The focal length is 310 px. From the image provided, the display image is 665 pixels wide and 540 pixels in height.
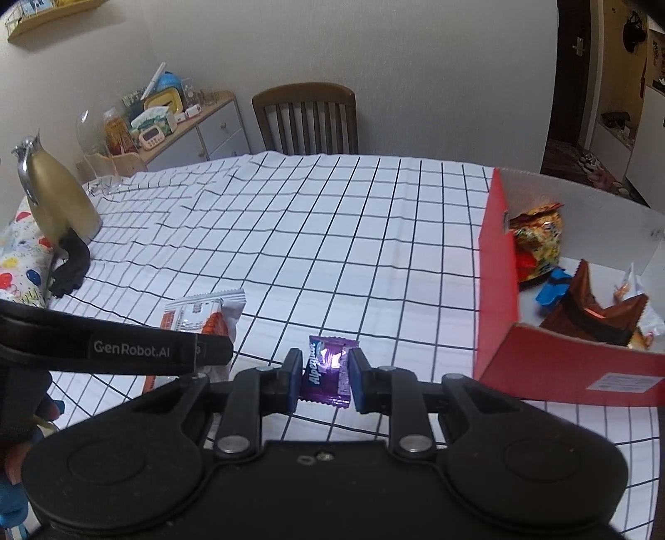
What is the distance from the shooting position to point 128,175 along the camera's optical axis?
0.66 meters

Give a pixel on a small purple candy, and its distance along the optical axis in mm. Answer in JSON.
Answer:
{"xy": [326, 370], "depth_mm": 128}

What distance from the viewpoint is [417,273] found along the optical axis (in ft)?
1.02

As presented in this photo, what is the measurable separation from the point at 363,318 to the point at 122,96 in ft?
3.77

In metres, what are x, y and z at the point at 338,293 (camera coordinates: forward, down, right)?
(0.308, 0.009, 0.012)

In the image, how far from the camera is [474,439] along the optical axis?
55 millimetres

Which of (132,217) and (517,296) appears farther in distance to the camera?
(132,217)

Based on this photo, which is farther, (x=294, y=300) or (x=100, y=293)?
(x=100, y=293)

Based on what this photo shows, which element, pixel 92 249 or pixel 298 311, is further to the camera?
pixel 92 249

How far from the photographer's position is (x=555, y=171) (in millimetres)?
1625

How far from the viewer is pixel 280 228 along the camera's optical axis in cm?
39.4

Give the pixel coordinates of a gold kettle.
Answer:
[54,199]

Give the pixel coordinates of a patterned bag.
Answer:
(17,257)

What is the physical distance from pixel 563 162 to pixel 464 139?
4.972ft

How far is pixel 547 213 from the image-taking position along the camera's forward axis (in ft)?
0.80

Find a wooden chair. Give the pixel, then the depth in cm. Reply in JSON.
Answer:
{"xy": [306, 118], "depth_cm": 100.3}

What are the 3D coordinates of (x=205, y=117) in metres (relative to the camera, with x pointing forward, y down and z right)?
(0.856, -0.547, -0.400)

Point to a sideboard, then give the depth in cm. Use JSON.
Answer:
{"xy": [195, 124], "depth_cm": 82.2}

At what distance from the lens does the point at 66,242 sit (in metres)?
0.40

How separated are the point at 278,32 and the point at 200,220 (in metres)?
0.83

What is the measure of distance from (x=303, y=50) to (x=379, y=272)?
0.94m

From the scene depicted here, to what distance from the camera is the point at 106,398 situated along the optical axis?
0.25 m

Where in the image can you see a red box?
[497, 266]
